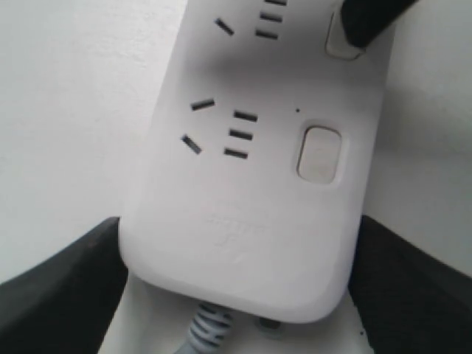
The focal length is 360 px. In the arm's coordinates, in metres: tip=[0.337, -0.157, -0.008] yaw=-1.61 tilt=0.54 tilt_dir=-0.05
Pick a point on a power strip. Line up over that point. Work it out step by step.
Power strip: pixel (241, 215)
Where the gripper would land: (239, 257)
Offset right in the image: about 0.000 m
Offset up in the image: about 0.013 m
Image right, in the arm's axes = (cos(yaw), sin(yaw)) = (cos(-1.61), sin(-1.61)) = (-0.039, -0.999)
Image up, in the arm's axes = (-sin(yaw), cos(yaw)) = (0.999, -0.039)
Move = offset right * image right + offset up * image up = 0.000 * (-0.039, -0.999) + 0.013 * (0.999, -0.039) = (0.013, -0.001) m
New position = tip + move = (0.337, -0.157) + (0.013, -0.001) = (0.350, -0.158) m
Distance to move = sqrt(0.013^2 + (-0.001)^2) = 0.013 m
Lined up to begin with (within 0.02 m)? 0.013 < 0.02, so yes
